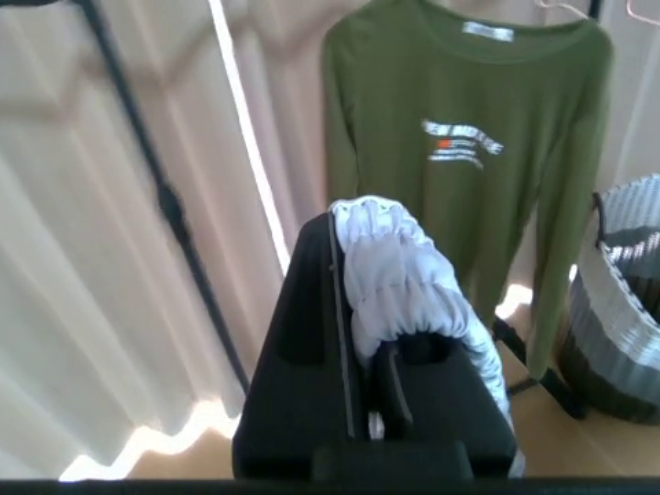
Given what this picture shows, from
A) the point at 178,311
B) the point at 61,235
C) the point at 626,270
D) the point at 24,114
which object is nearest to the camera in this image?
the point at 24,114

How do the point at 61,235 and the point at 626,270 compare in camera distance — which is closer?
the point at 61,235

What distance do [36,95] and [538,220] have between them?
0.81 metres

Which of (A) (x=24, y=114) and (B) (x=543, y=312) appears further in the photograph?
(B) (x=543, y=312)

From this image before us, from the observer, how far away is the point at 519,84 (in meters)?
0.63

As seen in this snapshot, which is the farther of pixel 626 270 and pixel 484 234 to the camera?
pixel 626 270

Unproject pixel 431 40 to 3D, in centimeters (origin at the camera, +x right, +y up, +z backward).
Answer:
(14.6, 30.2, -66.1)

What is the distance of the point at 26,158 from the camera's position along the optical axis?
0.69 meters

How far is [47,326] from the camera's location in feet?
3.05

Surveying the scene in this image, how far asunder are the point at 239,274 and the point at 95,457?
27.21 inches

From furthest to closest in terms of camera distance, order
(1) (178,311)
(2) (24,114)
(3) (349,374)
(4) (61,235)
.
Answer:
1. (1) (178,311)
2. (4) (61,235)
3. (2) (24,114)
4. (3) (349,374)

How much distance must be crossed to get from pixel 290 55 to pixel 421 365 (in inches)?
32.30

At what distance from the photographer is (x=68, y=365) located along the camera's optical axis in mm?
1008

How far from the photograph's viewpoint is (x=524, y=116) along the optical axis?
0.65 m

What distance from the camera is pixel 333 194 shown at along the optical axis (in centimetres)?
92.6

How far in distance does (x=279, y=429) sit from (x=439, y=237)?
0.81 m

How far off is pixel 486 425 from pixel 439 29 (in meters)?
0.68

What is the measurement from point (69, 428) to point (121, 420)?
0.13 m

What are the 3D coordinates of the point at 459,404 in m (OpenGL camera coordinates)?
(0.022, -0.026, -0.077)

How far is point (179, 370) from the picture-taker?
3.739 feet

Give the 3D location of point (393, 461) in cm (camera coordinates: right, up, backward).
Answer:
(0.9, -3.1, -6.6)

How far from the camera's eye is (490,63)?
637mm

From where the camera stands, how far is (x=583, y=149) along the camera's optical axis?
0.63 meters
